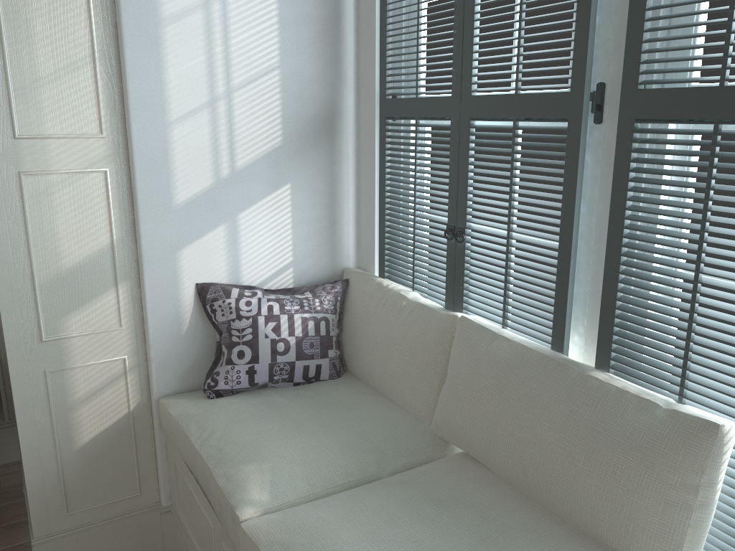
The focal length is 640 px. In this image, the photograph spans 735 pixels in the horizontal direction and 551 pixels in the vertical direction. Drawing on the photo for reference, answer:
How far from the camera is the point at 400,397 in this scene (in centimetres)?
196

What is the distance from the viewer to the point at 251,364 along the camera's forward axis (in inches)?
81.1

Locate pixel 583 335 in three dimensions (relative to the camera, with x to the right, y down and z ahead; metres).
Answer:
(0.53, 0.15, 1.58)

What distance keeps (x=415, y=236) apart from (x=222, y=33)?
0.88 m

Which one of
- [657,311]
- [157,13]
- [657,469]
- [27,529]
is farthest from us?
[27,529]

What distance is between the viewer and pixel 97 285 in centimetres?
200

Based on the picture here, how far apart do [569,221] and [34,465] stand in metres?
1.77

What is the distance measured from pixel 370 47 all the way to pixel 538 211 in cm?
96

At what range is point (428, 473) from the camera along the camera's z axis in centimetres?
165

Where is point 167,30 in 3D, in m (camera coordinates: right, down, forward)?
(-0.60, -0.73, 1.91)

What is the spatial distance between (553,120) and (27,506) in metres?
2.13

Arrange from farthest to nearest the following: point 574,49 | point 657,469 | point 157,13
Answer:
point 157,13 > point 574,49 > point 657,469

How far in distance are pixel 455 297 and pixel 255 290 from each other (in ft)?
2.29

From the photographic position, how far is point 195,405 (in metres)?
2.02

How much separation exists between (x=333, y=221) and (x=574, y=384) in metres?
1.16

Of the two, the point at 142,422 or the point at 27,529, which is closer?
the point at 142,422

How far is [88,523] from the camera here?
2.14 m

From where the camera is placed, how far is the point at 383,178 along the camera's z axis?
2.17 meters

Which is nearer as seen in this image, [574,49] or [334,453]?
[574,49]

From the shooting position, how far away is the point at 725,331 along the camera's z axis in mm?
1199

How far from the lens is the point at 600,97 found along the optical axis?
1.44 m

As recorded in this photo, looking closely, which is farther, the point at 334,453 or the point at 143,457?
the point at 143,457

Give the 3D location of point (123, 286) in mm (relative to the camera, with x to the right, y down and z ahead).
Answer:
(-781, 36, 2033)
